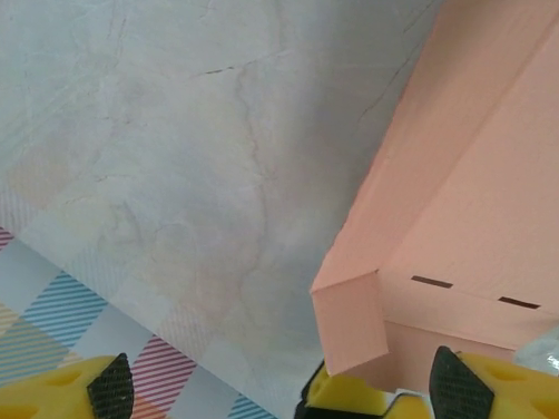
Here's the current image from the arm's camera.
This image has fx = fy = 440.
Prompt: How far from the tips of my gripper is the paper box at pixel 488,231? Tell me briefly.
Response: Around 5.2 inches, I'd say.

